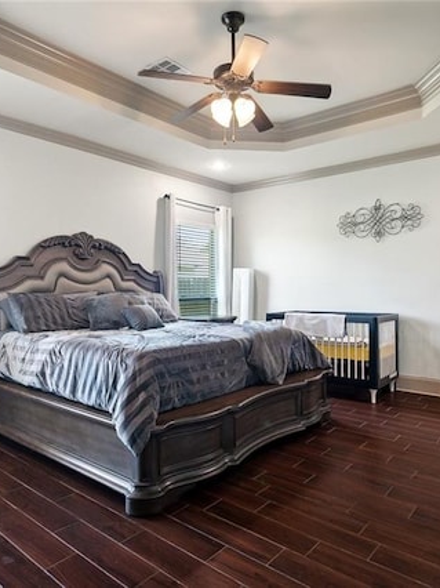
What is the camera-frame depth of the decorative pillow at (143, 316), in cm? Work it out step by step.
Edges: (123, 317), (160, 317)
Real size across the line of sight ~ 33.6 cm
Size in pixels = 160 - 123 = 37 px
Focal length ~ 420 px
Depth = focal length * real size / size in pixels = 420 * 33.6 / 37 = 381.4 cm
